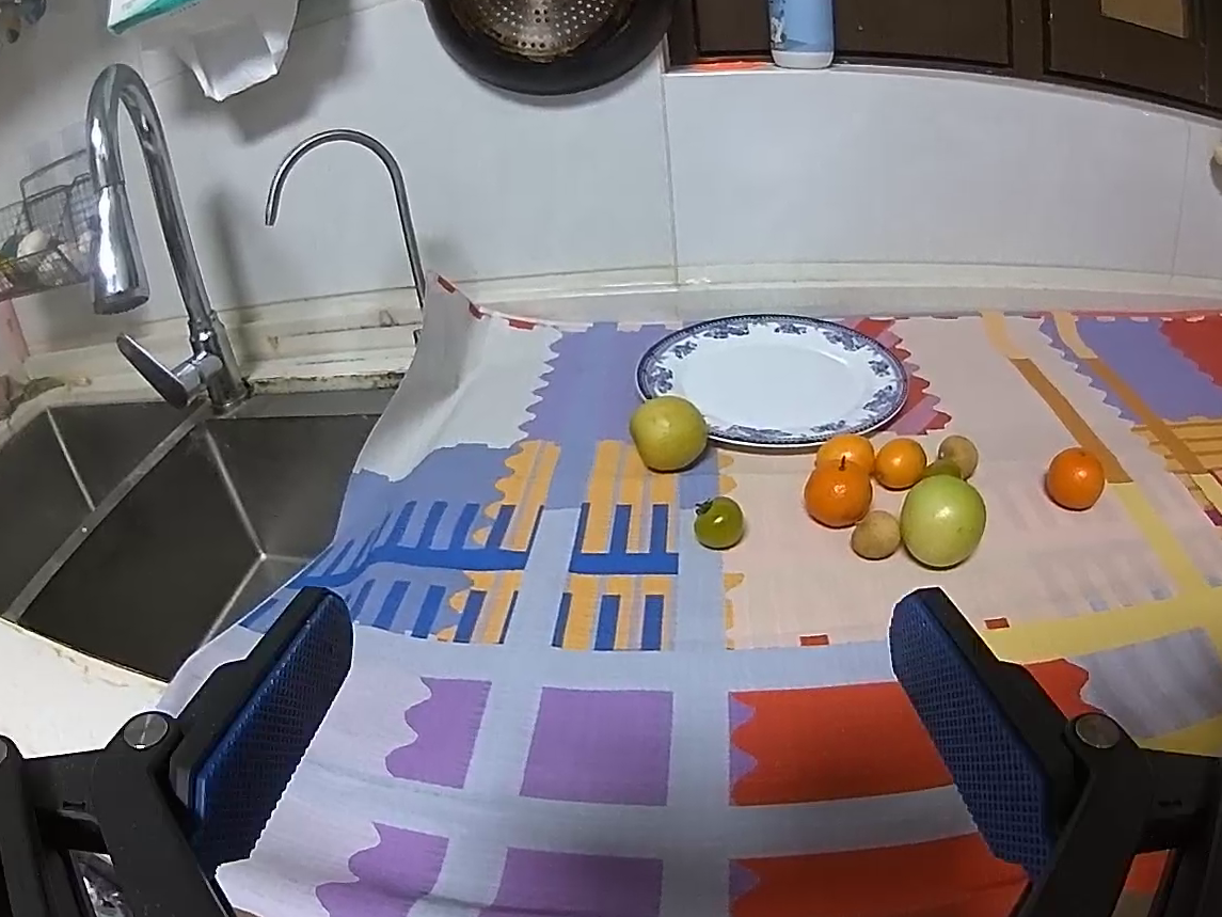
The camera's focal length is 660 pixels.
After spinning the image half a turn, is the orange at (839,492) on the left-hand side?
yes
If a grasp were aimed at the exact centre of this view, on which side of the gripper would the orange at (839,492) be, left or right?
right
